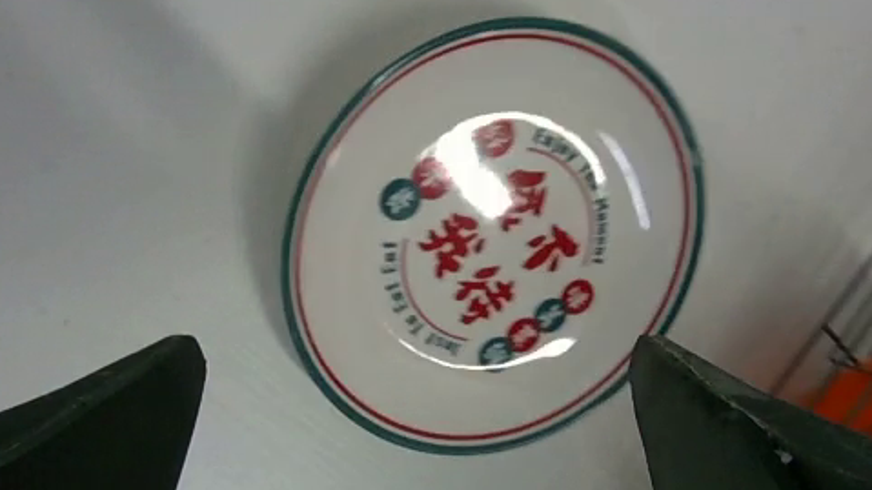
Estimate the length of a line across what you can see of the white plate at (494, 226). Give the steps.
True size ≈ 19.9 cm
Edge pixels: (352, 416), (632, 53)
Size in pixels = √((632 − 352)² + (416 − 53)²) = 458 px
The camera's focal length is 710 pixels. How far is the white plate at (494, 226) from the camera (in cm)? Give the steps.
Depth = focal length × true size / size in pixels = 710 × 19.9 / 458 = 30.8 cm
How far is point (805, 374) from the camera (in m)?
0.425
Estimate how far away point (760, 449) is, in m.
0.090
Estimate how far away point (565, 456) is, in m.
0.377
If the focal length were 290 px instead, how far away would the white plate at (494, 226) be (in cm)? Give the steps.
Depth = focal length × true size / size in pixels = 290 × 19.9 / 458 = 12.6 cm
